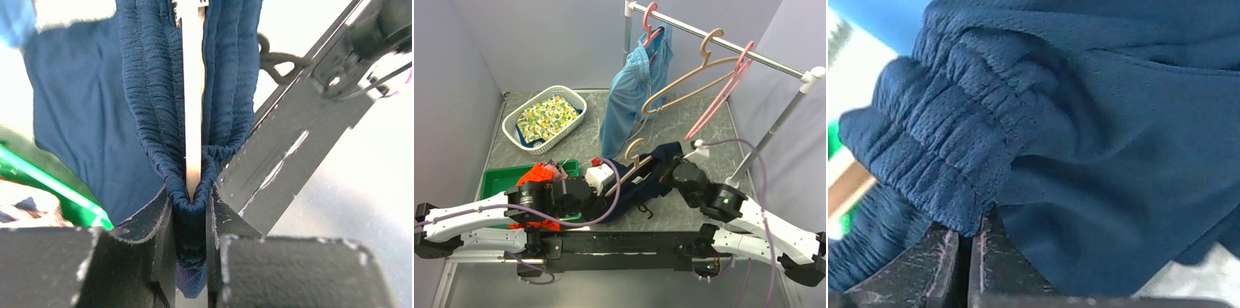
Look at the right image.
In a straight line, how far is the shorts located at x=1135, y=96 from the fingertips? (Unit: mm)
74
